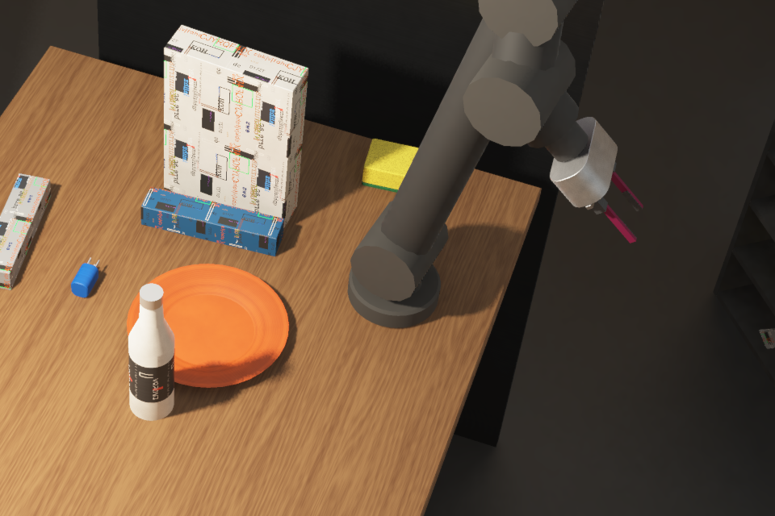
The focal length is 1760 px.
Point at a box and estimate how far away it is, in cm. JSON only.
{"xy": [232, 123], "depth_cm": 251.8}
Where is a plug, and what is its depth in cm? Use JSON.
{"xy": [85, 279], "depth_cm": 249.9}
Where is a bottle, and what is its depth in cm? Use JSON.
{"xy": [151, 358], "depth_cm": 228.3}
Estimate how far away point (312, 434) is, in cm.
239.2
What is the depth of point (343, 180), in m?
2.72
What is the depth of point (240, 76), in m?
2.45
